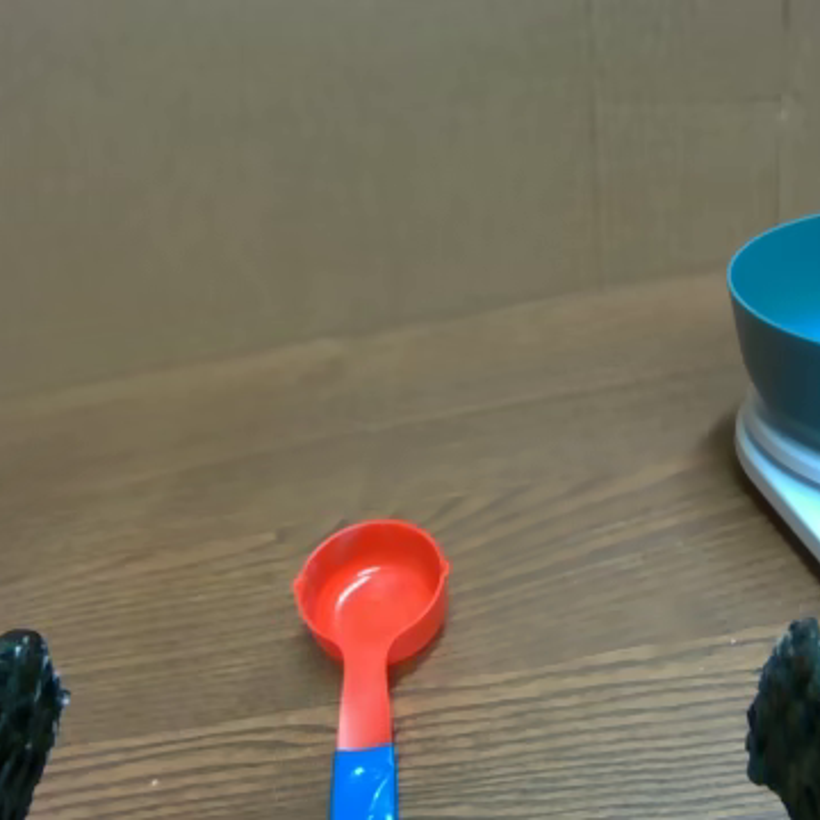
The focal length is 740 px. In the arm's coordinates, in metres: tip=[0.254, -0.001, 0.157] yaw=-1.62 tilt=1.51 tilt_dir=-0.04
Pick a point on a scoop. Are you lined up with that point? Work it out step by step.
Scoop: pixel (374, 572)
Spot straight below the gripper: below the image
Offset right in the image ≈ -0.043 m
Offset up in the image ≈ 0.187 m
Image right, in the arm's axes = (cos(yaw), sin(yaw)) = (cos(-1.62), sin(-1.62)) = (-0.049, -0.999)
Image up, in the arm's axes = (-sin(yaw), cos(yaw)) = (0.999, -0.049)
Move = offset right × image right + offset up × image up = -0.043 × (-0.049, -0.999) + 0.187 × (0.999, -0.049) = (0.189, 0.034) m
New position = tip + move = (0.254, -0.001) + (0.189, 0.034) = (0.443, 0.033) m
Distance to move = √(0.189² + 0.034²) = 0.192 m
Lined up (within 0.02 m)? 0.192 ≥ 0.02, so no
